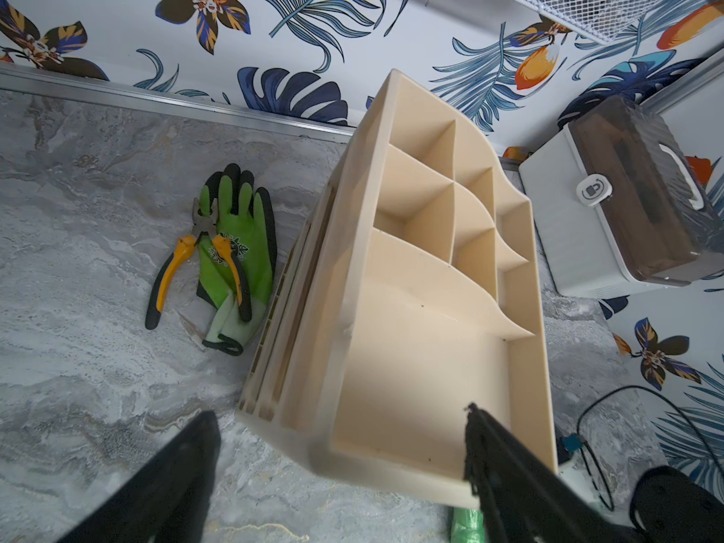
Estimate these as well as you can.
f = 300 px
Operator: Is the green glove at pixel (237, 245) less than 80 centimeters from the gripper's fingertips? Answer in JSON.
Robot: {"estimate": true}
